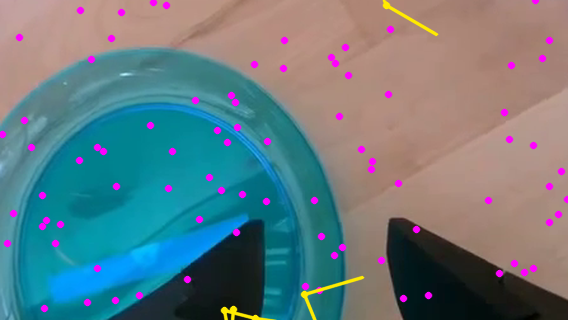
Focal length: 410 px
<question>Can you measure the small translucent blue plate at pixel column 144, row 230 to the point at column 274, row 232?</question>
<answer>5.3cm</answer>
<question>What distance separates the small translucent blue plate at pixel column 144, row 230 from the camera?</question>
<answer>16.3cm</answer>
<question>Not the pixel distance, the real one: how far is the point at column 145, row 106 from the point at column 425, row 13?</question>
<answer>11.5cm</answer>
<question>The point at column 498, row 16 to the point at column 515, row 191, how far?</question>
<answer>6.3cm</answer>
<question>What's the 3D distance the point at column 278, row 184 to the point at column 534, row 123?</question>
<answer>9.2cm</answer>
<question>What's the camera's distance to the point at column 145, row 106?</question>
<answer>17.0cm</answer>
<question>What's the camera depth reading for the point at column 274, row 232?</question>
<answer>15.4cm</answer>
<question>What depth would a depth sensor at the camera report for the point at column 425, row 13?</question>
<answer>15.4cm</answer>
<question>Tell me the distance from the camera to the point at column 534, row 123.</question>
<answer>14.1cm</answer>
